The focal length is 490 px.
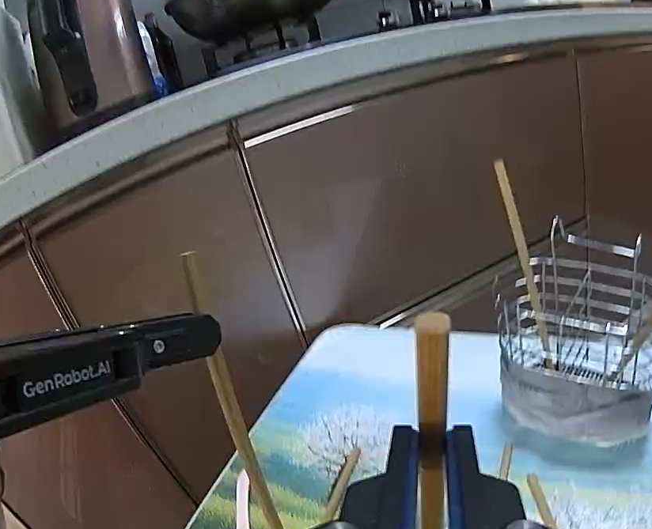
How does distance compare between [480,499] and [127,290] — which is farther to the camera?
[127,290]

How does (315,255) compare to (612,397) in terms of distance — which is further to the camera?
(315,255)

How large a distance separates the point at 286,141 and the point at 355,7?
0.72 m

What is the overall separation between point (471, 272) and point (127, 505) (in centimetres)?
63.8

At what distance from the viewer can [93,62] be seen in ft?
1.57

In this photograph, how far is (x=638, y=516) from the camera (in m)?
0.28

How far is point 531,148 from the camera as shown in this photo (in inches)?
27.70

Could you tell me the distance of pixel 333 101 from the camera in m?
0.56

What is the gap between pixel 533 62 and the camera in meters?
0.65

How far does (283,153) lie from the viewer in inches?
22.04

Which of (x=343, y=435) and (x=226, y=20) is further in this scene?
(x=226, y=20)

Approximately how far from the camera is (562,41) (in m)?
0.66

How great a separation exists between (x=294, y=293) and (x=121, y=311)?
222 millimetres

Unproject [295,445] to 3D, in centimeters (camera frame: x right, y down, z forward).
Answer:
(-3.7, 18.6, 48.3)

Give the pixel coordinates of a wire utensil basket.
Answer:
[578, 362]

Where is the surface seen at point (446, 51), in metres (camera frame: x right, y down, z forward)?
(0.146, -0.284, 0.585)

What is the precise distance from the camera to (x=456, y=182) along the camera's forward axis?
0.67 metres

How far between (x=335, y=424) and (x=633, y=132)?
79.3cm
